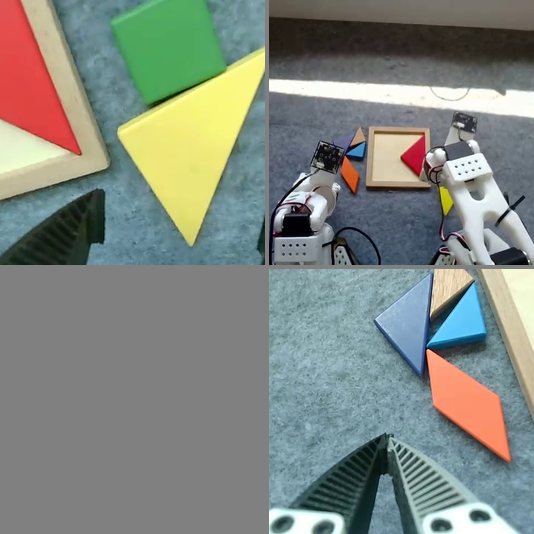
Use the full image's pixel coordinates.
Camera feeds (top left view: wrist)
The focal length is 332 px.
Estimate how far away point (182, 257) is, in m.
0.17
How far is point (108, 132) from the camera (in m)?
0.15
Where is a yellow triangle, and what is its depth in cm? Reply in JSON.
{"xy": [192, 145], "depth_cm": 14.0}
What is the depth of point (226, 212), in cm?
16.3
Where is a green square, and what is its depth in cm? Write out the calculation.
Location: (169, 38)
Opposite edges: (126, 64), (211, 24)
Apparent span = √((211 - 126)² + (64 - 24)²) = 94 px
Actual span ≈ 3.5 cm
Distance from the camera = focal length × actual span / apparent span = 332 × 3.5 / 94 = 12.4 cm
